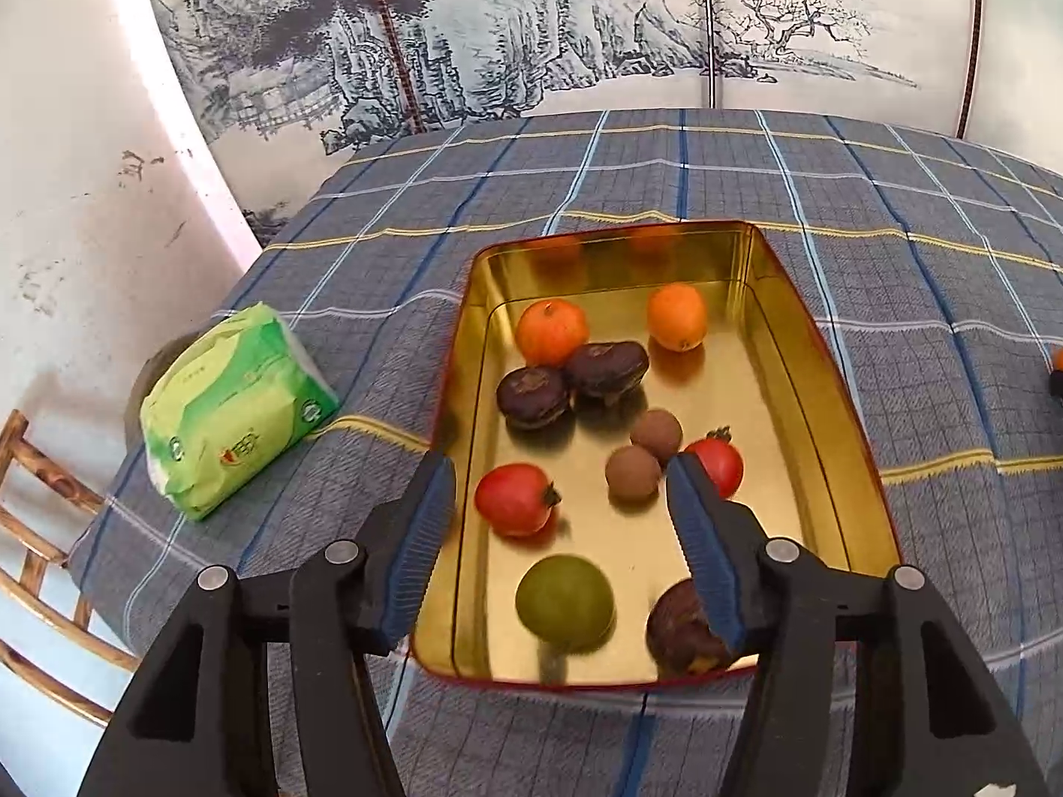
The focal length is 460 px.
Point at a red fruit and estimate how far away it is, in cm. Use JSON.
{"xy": [515, 494], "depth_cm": 18.4}
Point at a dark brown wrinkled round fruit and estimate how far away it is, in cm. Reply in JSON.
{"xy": [682, 644], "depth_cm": 13.5}
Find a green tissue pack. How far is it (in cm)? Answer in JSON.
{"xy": [244, 393], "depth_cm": 22.2}
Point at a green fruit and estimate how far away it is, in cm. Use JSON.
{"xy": [564, 596], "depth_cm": 14.8}
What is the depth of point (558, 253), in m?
0.281
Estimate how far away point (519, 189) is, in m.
0.434
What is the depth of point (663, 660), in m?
0.153
